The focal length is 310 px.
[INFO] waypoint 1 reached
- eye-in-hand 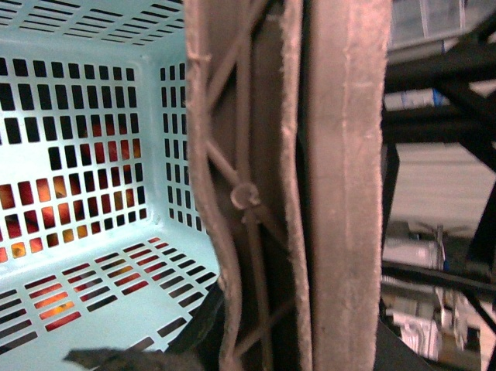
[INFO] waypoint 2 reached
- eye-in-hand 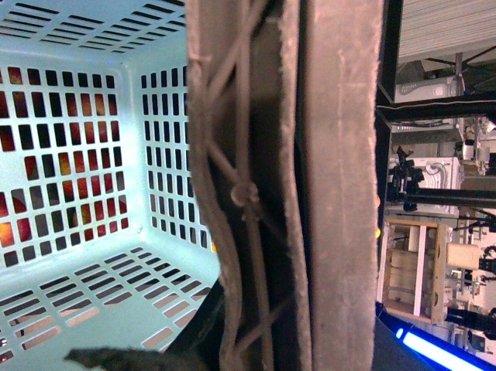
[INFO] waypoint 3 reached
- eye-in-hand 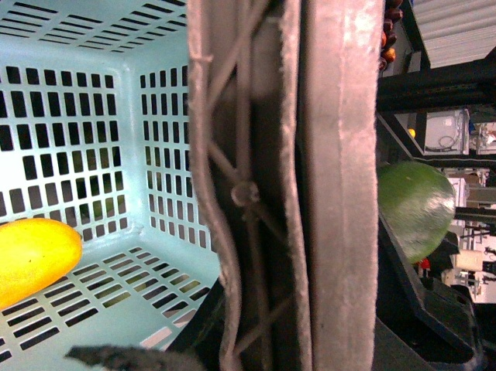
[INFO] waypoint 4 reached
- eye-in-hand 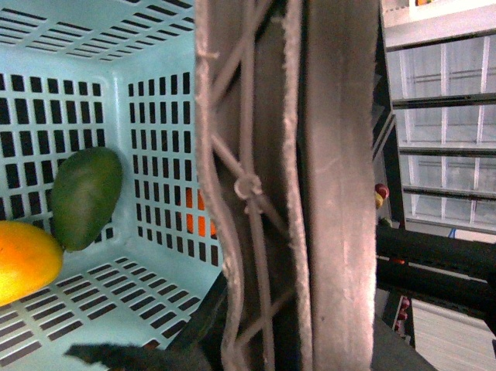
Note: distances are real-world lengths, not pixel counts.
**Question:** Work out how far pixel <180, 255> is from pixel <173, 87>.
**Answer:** 0.165 m

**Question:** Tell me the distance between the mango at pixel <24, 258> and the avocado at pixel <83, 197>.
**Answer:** 0.066 m

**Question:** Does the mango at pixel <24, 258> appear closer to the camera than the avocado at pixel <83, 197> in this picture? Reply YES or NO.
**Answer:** YES

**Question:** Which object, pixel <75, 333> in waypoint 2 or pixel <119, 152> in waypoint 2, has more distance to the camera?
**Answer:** pixel <119, 152> in waypoint 2

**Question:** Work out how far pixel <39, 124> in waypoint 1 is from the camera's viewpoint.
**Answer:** 0.262 m

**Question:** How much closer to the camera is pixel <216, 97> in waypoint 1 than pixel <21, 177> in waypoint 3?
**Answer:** 0.189 m

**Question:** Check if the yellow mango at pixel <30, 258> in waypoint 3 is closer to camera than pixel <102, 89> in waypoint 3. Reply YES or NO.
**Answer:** YES

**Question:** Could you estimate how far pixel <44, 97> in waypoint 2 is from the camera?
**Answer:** 0.266 m

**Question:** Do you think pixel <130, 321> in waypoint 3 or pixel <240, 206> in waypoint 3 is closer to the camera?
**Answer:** pixel <240, 206> in waypoint 3

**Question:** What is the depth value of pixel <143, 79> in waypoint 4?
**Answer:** 0.303 m

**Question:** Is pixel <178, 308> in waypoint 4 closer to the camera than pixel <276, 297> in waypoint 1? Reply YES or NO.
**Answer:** NO

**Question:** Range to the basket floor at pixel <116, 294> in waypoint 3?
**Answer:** 0.274 m

